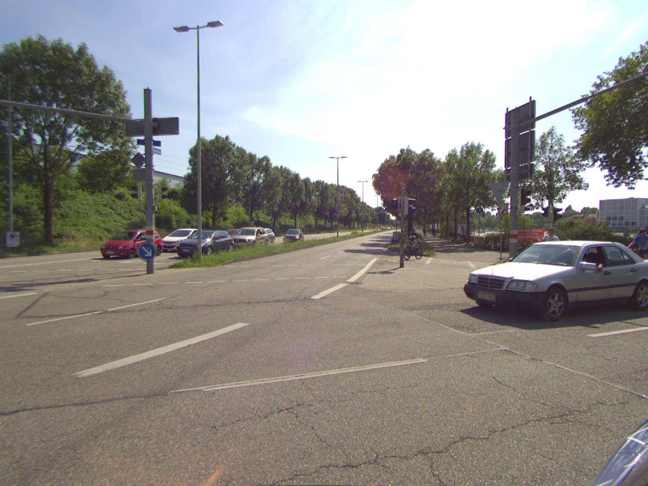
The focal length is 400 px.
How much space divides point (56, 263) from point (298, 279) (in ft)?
38.5

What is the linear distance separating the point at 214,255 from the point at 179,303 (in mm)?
10356

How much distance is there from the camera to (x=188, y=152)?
4598 centimetres

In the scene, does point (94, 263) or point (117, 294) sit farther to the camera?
point (94, 263)

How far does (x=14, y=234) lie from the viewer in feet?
77.0

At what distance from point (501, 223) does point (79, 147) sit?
110ft

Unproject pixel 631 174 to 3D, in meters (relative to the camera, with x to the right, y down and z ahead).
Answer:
(19.91, -4.26, 26.37)

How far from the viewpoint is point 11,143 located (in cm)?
2723

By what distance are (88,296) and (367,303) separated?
21.3 ft

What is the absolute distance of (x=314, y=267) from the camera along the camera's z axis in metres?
17.2

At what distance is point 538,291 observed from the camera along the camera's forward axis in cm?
721

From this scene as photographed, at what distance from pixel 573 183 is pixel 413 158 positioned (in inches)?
468

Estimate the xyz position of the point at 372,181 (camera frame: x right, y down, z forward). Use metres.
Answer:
(4.38, -5.28, 36.09)

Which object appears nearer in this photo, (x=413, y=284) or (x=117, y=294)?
(x=117, y=294)

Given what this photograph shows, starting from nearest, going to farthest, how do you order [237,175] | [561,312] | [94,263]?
[561,312]
[94,263]
[237,175]

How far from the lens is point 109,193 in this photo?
46854 mm

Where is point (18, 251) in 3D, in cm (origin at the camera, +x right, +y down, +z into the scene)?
(-1793, 49, 2327)

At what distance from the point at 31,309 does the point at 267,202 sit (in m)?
59.2

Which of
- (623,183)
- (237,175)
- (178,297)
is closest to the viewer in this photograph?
(178,297)

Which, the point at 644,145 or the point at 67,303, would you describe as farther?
the point at 644,145

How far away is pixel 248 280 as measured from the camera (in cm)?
1227

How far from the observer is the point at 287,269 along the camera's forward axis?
16.1 meters

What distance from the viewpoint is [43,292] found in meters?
9.77
